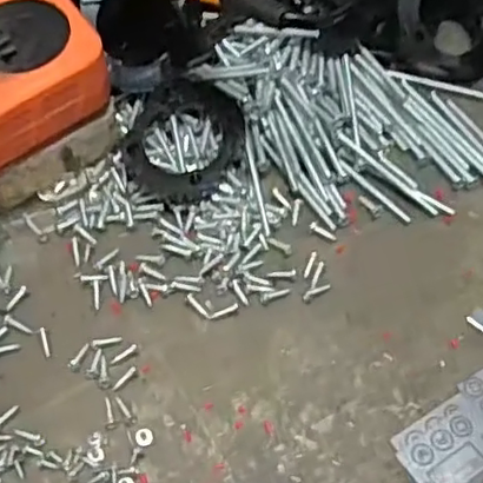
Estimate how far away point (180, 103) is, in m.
0.332
